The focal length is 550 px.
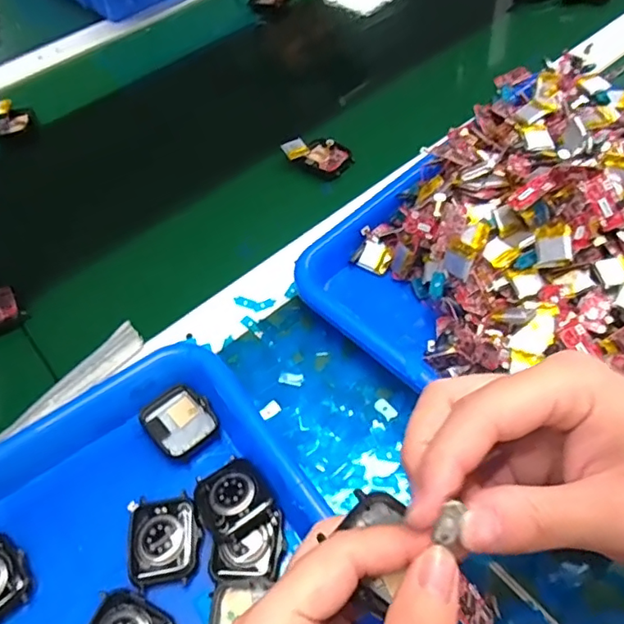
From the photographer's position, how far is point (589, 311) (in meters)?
0.311

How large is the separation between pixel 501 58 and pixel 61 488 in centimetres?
118.5

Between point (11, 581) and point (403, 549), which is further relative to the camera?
point (11, 581)

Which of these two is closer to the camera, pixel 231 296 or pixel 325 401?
pixel 325 401

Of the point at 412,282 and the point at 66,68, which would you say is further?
the point at 66,68

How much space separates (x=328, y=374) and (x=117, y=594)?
17.1 cm

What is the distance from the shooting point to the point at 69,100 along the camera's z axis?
2.080ft

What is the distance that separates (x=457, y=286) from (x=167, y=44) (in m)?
0.505

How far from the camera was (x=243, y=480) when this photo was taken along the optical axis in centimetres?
30.2

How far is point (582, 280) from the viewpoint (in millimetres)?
323

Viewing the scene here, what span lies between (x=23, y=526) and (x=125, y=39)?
1.779ft

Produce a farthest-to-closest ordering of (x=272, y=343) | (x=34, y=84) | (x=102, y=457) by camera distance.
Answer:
(x=34, y=84)
(x=272, y=343)
(x=102, y=457)

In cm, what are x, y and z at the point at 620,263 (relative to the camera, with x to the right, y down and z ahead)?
(18.3, -2.9, 32.5)

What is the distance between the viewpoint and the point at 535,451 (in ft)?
0.760

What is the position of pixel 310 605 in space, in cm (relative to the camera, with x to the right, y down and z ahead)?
(-0.1, 9.6, 17.8)

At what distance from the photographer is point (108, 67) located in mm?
639

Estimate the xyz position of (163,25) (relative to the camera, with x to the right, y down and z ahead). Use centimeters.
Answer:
(-17.3, -33.3, 63.3)

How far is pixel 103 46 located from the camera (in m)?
0.625

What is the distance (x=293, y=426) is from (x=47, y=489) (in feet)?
0.497

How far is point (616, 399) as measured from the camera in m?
0.193

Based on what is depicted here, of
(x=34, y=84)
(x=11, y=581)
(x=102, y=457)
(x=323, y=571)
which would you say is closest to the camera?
(x=323, y=571)

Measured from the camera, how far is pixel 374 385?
0.351 m

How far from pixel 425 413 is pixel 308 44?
3.799 ft
